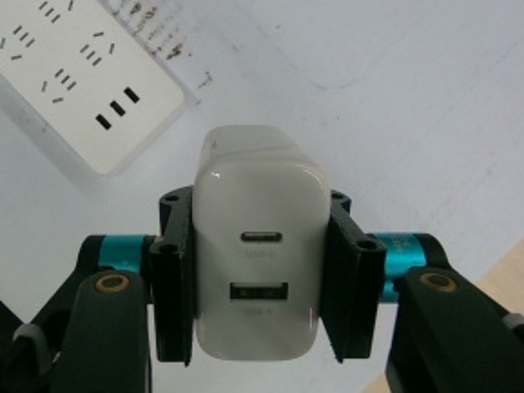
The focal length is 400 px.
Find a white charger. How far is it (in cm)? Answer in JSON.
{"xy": [262, 191], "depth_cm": 8.9}
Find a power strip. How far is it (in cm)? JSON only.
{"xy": [38, 26], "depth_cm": 27.8}
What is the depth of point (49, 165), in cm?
31.2
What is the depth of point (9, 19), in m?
0.277
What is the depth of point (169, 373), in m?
0.321
